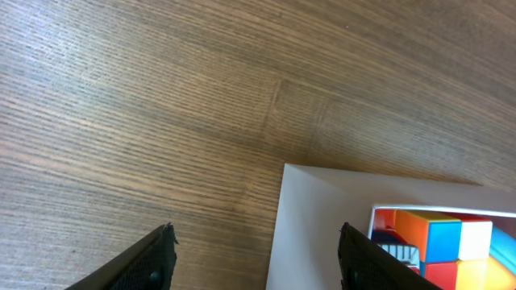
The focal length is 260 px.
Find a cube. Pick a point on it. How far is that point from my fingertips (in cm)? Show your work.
Where the fingertips would meet: pixel (256, 238), depth ~ 9.5 cm
Cube: pixel (429, 229), depth ~ 14.8 cm
Ahead = object depth - fingertip depth = 14.8 - 9.5 = 5.3 cm
Right of the fingertips ~ 9.9 cm
Down from the fingertips ~ 1.4 cm
Distance = sqrt(ahead**2 + right**2 + down**2) = sqrt(5.3**2 + 9.9**2 + 1.4**2) = 11.3 cm
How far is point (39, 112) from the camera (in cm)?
14.5
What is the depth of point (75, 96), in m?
0.149
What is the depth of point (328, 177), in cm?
15.2
